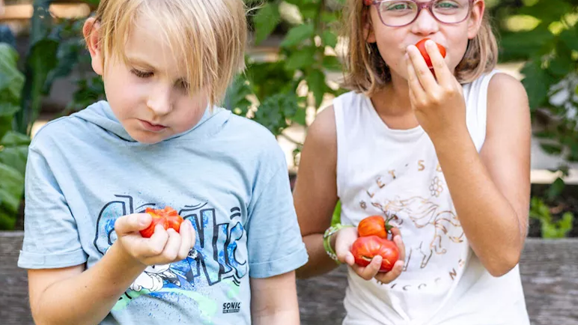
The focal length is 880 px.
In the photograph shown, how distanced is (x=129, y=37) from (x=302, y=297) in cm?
123

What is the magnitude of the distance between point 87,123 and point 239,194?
28 centimetres

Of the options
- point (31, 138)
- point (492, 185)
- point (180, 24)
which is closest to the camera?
point (180, 24)

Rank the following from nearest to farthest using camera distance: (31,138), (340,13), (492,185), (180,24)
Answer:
1. (180,24)
2. (492,185)
3. (340,13)
4. (31,138)

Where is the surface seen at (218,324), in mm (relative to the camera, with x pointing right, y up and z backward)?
(-115, -264, -1435)

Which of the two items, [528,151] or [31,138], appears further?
[31,138]

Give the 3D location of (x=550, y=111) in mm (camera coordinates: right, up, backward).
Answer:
(953, 187, -3196)

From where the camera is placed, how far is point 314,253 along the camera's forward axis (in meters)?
1.86

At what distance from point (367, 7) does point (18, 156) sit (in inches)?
53.8

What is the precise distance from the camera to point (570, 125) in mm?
3310

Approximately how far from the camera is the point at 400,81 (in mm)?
1791

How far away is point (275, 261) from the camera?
1503 mm

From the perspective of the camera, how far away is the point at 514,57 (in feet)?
9.38

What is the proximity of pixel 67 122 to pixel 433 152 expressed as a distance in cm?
71

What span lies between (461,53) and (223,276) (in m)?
0.62

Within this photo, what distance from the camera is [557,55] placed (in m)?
2.76

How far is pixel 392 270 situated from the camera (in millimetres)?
1594

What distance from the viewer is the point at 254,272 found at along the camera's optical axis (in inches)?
59.8

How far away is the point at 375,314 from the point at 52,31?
73.6 inches

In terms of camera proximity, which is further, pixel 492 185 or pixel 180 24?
pixel 492 185

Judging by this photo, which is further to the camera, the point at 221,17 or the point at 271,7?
the point at 271,7

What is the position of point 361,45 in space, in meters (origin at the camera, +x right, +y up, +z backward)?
(0.15, 0.24, -1.83)

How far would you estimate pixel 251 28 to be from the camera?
2.30 meters
